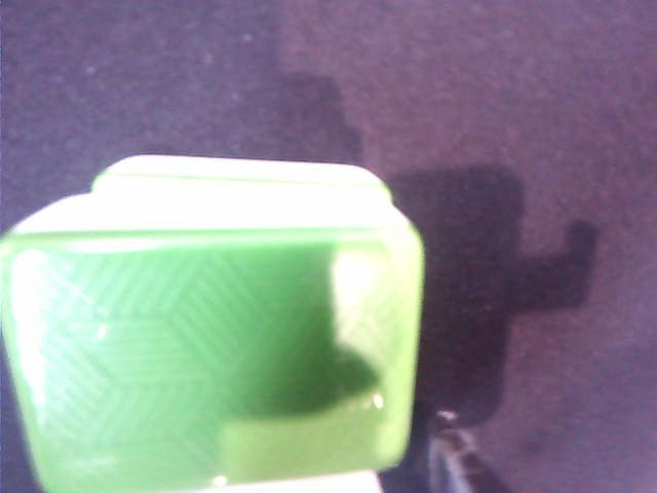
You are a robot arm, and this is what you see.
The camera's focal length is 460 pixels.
**How far would I have to move to get from the spot at (x=408, y=469) to the spot at (x=625, y=270) in a straight line (inches)? Leave out the unit.**
2.8

**Depth of the spot at (x=619, y=411) from the viewer (inches)? Leave out the unit.**
4.7

**Given the spot at (x=106, y=149) and the spot at (x=396, y=447), return the one farther from the camera.**
spot at (x=106, y=149)

**What's the camera depth reading for the spot at (x=64, y=47) (inches)? Leave out the unit.**
3.0

**Estimate the real-world distance between the spot at (x=8, y=389) and the spot at (x=64, y=47). In inches, please. Leave out the unit.**
2.6

**Depth reading at the spot at (x=8, y=389) (inches)? Leave out the unit.**
3.6

